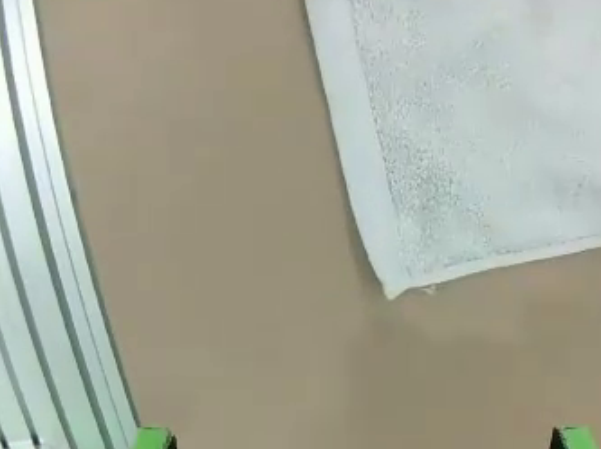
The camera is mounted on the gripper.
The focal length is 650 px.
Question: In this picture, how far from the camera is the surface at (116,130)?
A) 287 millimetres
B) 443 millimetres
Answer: A

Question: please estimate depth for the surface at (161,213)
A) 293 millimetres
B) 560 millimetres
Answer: A

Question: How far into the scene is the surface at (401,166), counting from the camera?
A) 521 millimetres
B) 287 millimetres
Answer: B

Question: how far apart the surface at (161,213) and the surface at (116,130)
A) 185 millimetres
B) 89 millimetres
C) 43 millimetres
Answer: C

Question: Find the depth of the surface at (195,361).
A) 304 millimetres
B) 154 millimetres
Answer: A

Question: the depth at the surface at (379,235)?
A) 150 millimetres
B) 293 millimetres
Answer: B

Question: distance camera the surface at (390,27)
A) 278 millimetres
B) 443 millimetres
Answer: A

